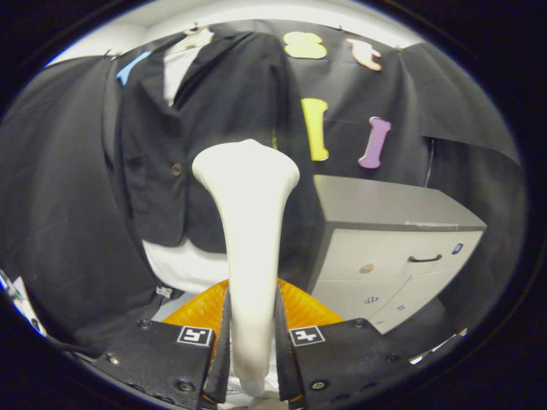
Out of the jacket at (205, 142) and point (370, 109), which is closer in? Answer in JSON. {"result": "jacket at (205, 142)"}
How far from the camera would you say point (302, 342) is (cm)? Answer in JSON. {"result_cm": 5.6}
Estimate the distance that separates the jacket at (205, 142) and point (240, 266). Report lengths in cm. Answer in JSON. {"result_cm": 26.2}
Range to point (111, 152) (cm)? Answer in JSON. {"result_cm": 63.4}
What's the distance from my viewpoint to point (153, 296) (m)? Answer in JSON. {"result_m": 1.050}
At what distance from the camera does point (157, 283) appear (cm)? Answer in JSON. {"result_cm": 109.5}
